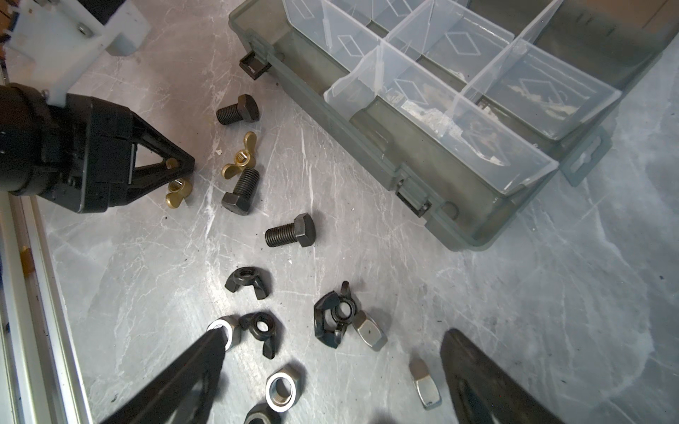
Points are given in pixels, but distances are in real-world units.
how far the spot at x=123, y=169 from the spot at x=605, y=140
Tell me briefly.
~0.332 m
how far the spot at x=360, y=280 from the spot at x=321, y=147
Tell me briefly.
~0.124 m
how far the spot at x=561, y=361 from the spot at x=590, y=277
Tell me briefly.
~0.061 m
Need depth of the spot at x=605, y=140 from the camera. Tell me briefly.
Somewhere near 0.158 m.
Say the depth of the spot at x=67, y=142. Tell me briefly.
Estimated at 0.152 m.
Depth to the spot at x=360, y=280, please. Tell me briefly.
About 0.196 m.
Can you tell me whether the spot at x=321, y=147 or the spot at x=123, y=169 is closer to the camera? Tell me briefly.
Going with the spot at x=123, y=169.
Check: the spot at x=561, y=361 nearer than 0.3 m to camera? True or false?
true
